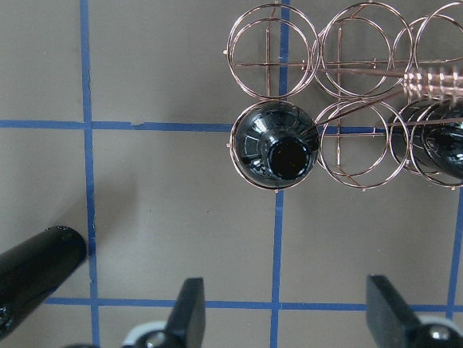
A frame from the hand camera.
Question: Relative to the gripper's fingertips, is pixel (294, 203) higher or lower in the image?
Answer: higher

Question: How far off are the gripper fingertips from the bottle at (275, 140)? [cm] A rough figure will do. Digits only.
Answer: 9

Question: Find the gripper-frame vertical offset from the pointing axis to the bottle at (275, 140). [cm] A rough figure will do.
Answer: 6 up

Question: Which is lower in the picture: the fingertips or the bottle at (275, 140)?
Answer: the fingertips

